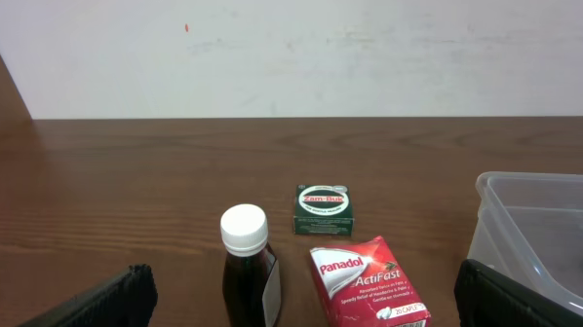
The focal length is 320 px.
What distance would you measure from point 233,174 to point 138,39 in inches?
12.58

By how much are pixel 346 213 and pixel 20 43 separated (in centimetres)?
65.7

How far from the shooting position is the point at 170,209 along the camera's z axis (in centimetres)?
39.1

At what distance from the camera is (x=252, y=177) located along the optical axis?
0.447 m

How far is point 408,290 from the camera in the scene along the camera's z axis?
238 mm

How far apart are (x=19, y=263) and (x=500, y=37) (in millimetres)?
728

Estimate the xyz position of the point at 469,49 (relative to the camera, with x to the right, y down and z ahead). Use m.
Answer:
(0.304, -0.196, 0.533)

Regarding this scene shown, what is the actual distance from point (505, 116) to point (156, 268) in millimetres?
643

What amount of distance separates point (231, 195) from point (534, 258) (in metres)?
0.320

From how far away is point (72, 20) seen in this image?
0.553 metres

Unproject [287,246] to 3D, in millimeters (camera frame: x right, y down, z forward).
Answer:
(-4, 87, 330)

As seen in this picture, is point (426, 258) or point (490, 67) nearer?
point (426, 258)

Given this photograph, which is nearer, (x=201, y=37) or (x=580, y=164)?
(x=580, y=164)

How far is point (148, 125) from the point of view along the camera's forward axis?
613 mm

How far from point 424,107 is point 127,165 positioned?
0.525 meters

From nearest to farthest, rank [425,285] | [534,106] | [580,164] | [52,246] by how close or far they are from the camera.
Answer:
[425,285] < [52,246] < [580,164] < [534,106]

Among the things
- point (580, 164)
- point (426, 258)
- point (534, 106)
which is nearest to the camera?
point (426, 258)

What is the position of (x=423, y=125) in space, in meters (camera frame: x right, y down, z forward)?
(0.242, -0.071, 0.575)

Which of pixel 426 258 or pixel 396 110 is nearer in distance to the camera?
pixel 426 258

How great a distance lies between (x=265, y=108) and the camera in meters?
0.615

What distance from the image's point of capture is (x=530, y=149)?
48.8 cm

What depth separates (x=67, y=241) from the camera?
0.348 m

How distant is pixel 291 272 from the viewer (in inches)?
11.86
